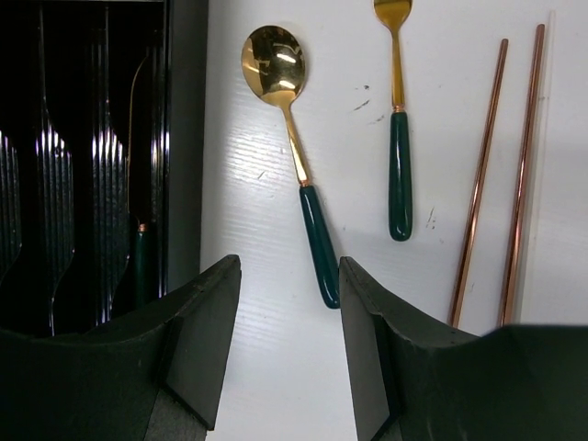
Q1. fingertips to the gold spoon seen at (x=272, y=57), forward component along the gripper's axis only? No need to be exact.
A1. 143 millimeters

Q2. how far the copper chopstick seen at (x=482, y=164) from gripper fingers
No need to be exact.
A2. 152 millimeters

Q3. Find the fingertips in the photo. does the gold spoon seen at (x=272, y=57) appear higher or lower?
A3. higher

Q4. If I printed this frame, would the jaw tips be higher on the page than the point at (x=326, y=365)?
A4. yes

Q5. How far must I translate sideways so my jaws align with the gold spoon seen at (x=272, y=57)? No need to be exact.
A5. 14 millimeters to the left

